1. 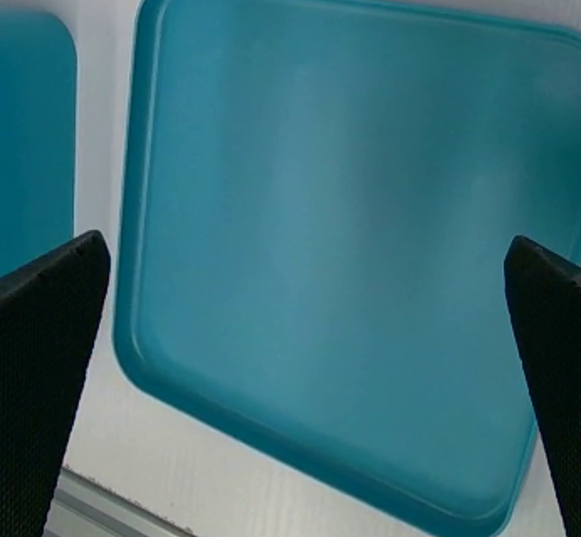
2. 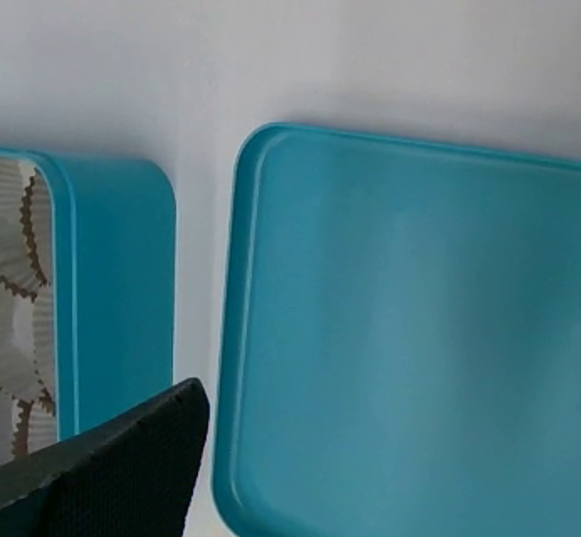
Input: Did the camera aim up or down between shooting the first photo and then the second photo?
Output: up
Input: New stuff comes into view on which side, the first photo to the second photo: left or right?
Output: left
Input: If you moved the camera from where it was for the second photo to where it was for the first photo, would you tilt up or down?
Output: down
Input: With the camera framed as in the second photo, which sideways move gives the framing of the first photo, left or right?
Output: right
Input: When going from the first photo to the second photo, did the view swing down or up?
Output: up
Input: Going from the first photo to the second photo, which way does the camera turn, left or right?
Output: left
